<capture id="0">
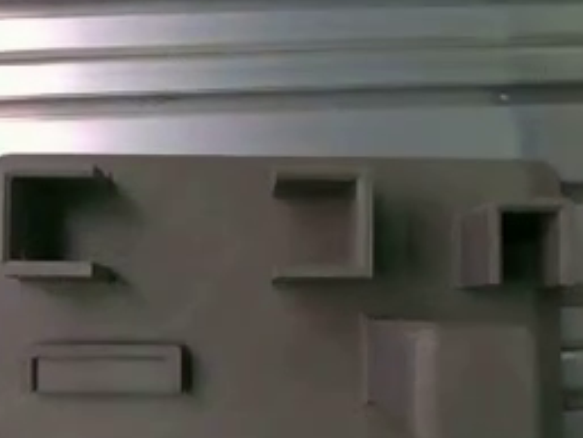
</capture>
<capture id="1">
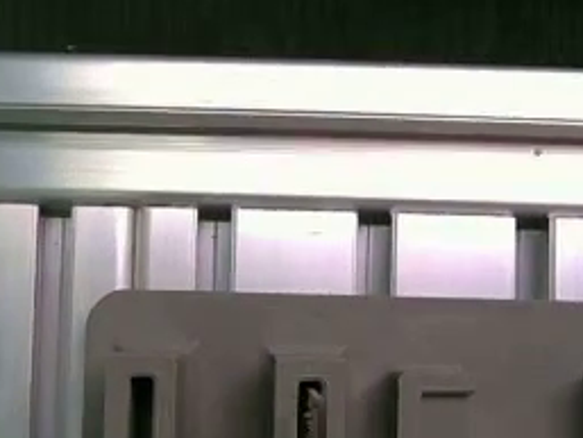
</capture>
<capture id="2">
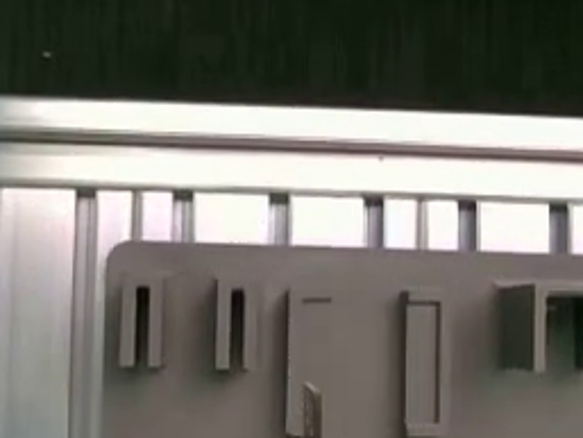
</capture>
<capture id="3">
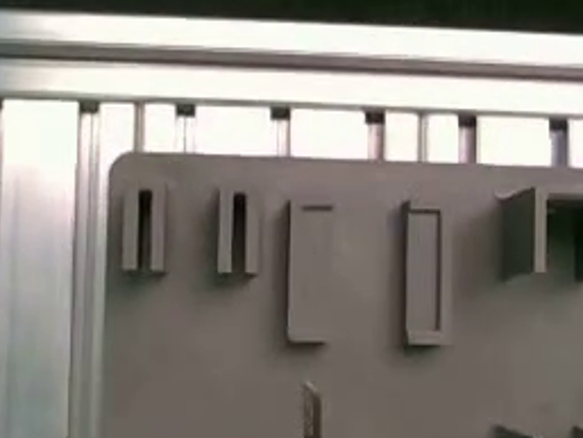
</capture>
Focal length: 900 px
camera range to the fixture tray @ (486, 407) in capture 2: 36.5 cm
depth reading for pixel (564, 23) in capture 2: 125.6 cm
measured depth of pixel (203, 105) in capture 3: 37.5 cm
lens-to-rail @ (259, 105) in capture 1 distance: 22.5 cm
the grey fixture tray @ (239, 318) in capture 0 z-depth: 33.3 cm
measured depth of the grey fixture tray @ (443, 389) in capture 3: 36.4 cm
